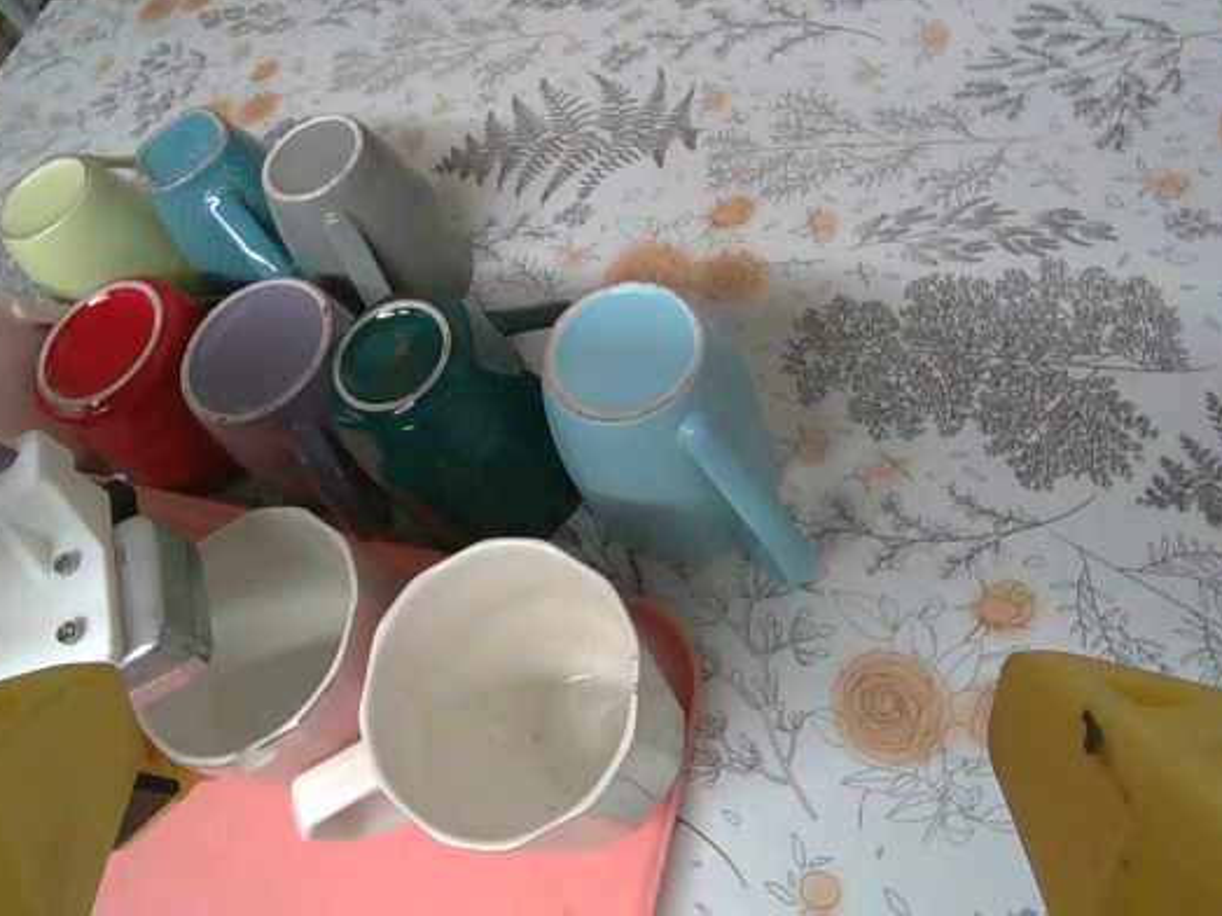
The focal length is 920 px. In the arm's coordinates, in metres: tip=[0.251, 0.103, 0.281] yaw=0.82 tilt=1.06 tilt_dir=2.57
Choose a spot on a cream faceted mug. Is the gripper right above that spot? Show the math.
Cream faceted mug: pixel (501, 732)
Spot straight below the gripper: (799, 884)
Error right in the picture ≈ -0.090 m
Error up in the picture ≈ 0.046 m
Picture right, in the arm's axes = (cos(yaw), sin(yaw)) = (cos(0.82), sin(0.82)) = (0.682, 0.731)
Picture up, in the arm's axes = (-sin(yaw), cos(yaw)) = (-0.731, 0.682)
Move = error right * picture right + error up * picture up = -0.090 * (0.682, 0.731) + 0.046 * (-0.731, 0.682) = (-0.095, -0.034) m
New position = tip + move = (0.251, 0.103) + (-0.095, -0.034) = (0.156, 0.069) m
Length of the move = sqrt((-0.095)^2 + (-0.034)^2) = 0.101 m
Lined up (within 0.02 m)? 0.101 >= 0.02, so no
